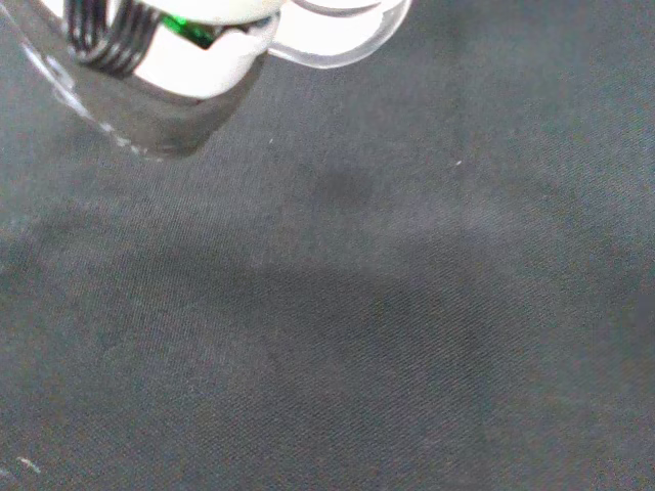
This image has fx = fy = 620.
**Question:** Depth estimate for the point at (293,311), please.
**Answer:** 16.1 centimeters

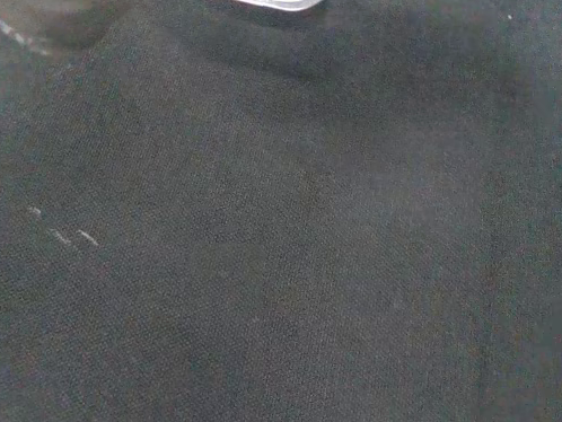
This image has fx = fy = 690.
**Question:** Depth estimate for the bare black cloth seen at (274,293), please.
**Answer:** 16.9 centimeters

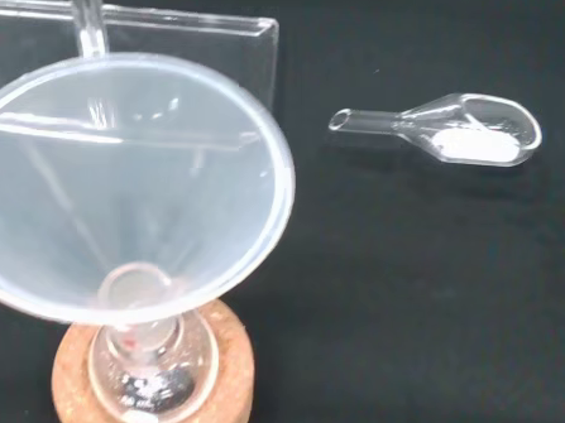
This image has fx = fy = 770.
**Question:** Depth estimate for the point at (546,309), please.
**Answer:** 36.6 centimeters

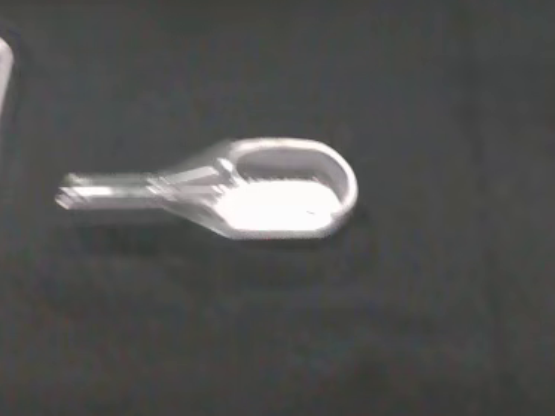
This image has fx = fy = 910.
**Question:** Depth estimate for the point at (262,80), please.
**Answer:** 38.3 centimeters

